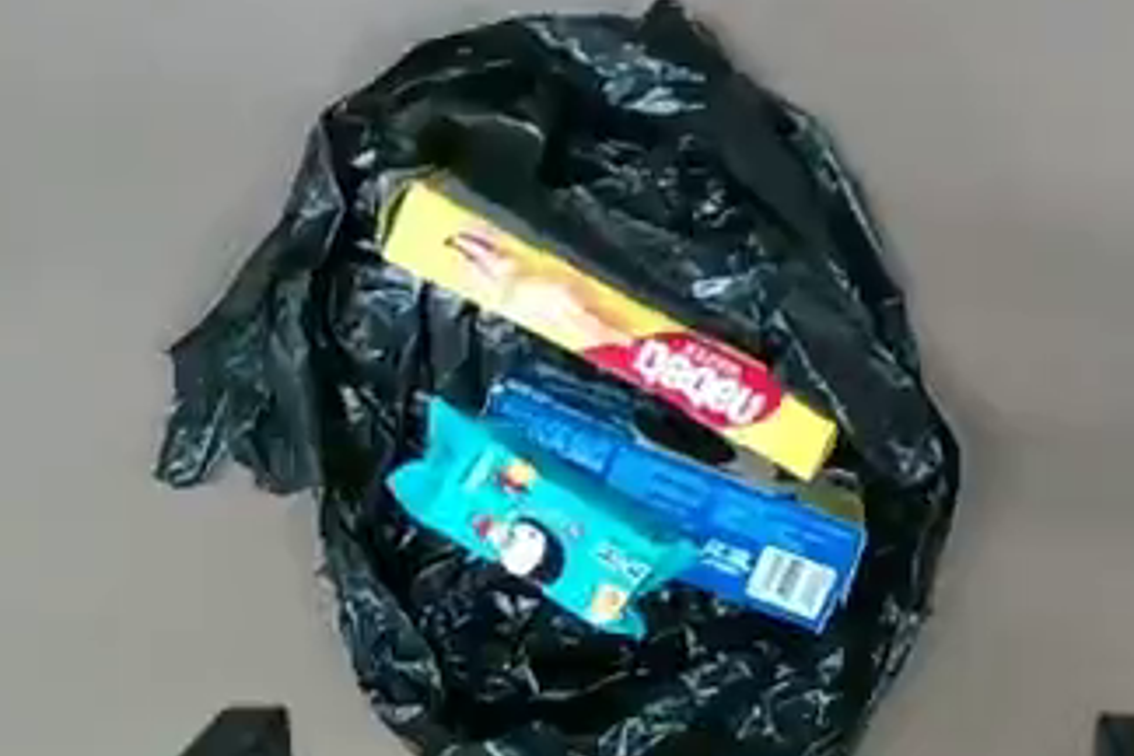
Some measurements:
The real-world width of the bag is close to 36.5 cm.
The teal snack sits 57.0 cm from the camera.
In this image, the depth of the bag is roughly 62.3 cm.
